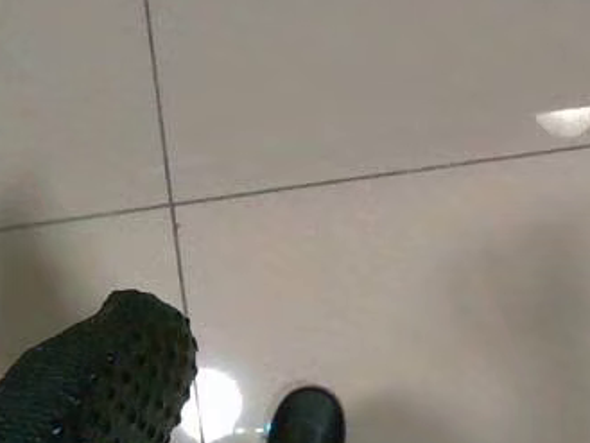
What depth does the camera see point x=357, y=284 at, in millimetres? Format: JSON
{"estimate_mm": 634}
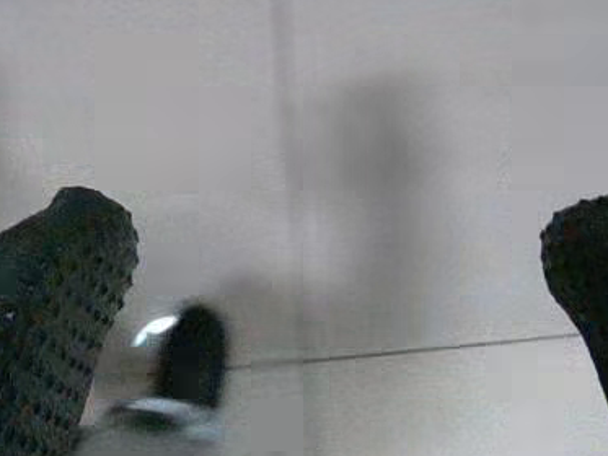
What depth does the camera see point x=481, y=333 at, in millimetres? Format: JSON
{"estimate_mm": 643}
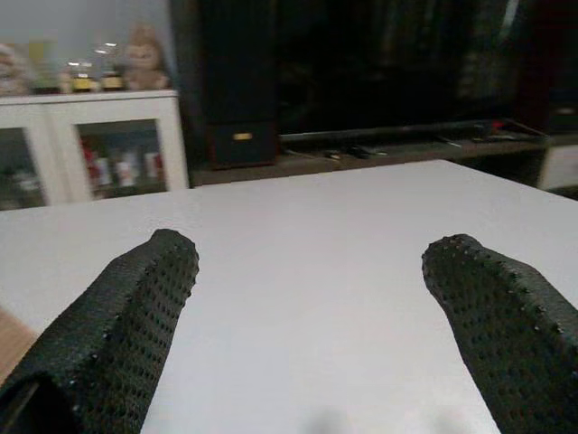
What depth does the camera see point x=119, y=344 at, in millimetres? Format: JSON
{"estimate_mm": 64}
